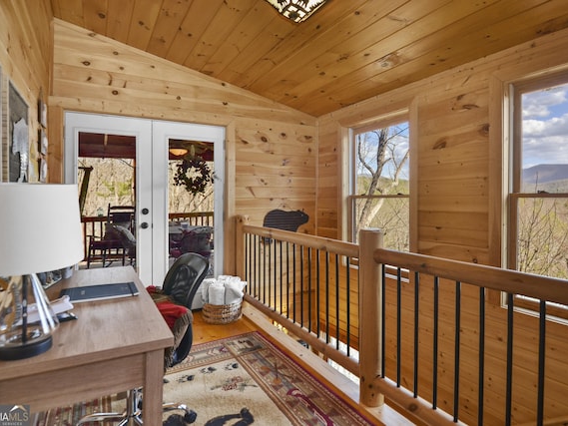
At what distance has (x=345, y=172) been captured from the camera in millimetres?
4009

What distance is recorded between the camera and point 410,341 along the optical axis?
3.21 metres

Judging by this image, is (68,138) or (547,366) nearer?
(547,366)

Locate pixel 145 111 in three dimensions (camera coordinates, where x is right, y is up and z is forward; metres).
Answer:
(-1.32, 0.97, 3.33)

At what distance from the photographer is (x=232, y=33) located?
111 inches

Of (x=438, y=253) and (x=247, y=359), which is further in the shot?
(x=438, y=253)

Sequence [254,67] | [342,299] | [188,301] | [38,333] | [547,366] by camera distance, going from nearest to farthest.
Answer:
[38,333] → [188,301] → [547,366] → [254,67] → [342,299]

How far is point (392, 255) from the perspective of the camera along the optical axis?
180cm

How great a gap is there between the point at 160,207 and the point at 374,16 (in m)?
2.50

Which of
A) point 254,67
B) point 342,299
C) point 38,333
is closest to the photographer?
point 38,333

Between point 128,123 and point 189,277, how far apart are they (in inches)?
77.9

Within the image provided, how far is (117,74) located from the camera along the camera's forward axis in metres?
3.22

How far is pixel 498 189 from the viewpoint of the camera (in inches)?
99.5

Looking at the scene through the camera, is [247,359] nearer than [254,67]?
Yes

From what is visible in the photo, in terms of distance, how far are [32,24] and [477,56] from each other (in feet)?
9.84

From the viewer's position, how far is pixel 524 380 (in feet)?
7.94

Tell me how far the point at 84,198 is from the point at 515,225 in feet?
11.6

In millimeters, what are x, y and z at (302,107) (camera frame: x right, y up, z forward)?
(225, 1254, 4132)

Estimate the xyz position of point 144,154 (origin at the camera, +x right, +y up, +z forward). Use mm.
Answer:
(-1352, 569, 3377)

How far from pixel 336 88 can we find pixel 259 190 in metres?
1.38

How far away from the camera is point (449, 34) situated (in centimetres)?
239

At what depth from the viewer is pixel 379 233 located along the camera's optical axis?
1932 mm

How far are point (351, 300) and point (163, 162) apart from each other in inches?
98.3
